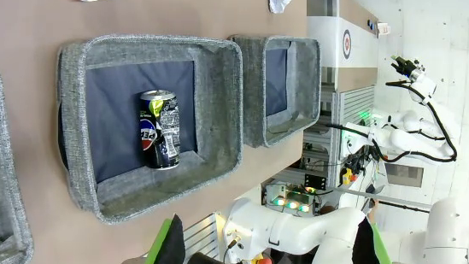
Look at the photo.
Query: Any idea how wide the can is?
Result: 59 millimetres.
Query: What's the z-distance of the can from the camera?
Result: 432 millimetres.
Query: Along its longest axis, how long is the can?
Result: 114 millimetres.
